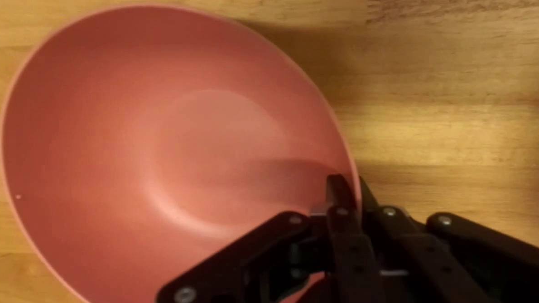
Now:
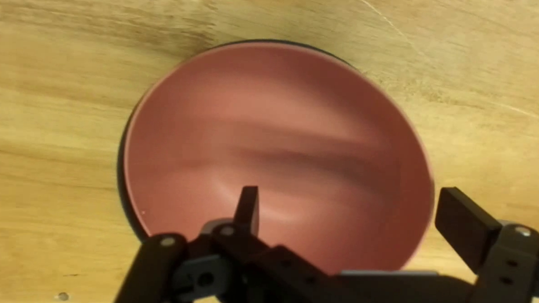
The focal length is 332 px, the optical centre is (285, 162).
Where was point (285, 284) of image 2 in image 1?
on the gripper
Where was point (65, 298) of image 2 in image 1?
out of view
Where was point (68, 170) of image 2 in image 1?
[416, 194]
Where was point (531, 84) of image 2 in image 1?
out of view
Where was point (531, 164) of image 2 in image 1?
out of view
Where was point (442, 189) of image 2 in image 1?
on the gripper
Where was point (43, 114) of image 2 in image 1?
[399, 129]
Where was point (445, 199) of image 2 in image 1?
on the gripper
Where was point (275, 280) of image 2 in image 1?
on the gripper
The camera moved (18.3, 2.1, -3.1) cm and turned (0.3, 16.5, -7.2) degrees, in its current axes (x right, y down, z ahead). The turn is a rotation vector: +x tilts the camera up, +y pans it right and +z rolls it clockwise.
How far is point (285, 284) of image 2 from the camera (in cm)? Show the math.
Same point in image 1: it moves with the camera, so can't triangulate
Estimated depth ≈ 8.3 cm
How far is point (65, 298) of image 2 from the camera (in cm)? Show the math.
Same point in image 1: out of view, so can't triangulate
Estimated depth ≈ 30.2 cm
